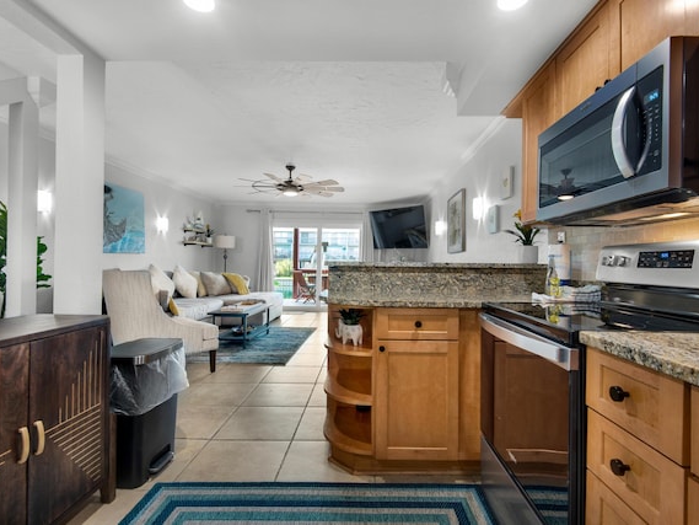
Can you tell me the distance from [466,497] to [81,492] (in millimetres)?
1639

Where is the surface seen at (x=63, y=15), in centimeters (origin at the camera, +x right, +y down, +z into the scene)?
(-122, -106, 166)

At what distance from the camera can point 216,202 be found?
8252 millimetres

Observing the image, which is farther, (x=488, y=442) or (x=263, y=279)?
(x=263, y=279)

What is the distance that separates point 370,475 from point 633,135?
184 centimetres

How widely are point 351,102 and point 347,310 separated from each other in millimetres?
1953

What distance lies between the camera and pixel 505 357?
152cm

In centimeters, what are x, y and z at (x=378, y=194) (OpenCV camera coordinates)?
(57, -130, 730)

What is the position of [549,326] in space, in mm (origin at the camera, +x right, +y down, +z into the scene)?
(622, 198, 1169)

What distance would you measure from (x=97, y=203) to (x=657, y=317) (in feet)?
8.35

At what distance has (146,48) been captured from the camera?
191cm

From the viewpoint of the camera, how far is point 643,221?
1570mm

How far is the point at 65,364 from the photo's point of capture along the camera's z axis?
4.84 feet

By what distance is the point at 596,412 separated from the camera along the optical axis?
3.31ft

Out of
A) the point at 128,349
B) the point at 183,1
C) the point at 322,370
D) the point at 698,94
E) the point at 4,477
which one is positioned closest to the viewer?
the point at 698,94

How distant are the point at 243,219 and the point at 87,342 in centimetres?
696

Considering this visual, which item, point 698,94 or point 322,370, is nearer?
point 698,94

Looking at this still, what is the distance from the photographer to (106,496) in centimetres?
173

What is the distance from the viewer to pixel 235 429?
2.49m

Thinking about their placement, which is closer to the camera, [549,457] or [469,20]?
[549,457]

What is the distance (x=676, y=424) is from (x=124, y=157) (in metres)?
5.78

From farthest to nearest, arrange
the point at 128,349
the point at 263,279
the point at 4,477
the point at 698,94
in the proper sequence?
the point at 263,279
the point at 128,349
the point at 4,477
the point at 698,94

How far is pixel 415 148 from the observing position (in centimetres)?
446
